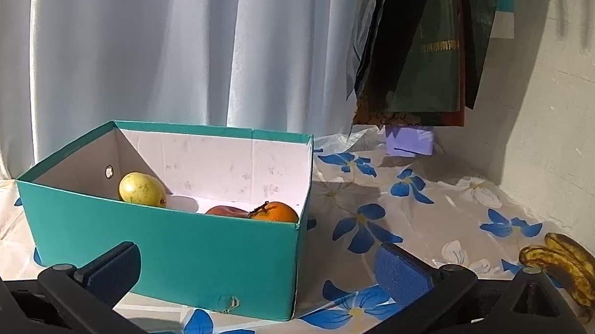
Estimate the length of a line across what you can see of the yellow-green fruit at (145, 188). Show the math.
True size ~ 5.9 cm
Edges: (119, 185), (165, 192)
Size in the image = sqrt((165 - 119)**2 + (192 - 185)**2) = 47 px
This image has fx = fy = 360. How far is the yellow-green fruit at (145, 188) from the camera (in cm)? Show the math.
Distance = focal length * true size / size in the image = 360 * 5.9 / 47 = 45.2 cm
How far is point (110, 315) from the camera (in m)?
0.066
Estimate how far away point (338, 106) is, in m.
0.685
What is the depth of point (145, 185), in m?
0.434
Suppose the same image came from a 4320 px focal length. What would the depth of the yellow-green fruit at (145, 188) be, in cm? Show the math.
Distance = focal length * true size / size in the image = 4320 * 5.9 / 47 = 542.3 cm
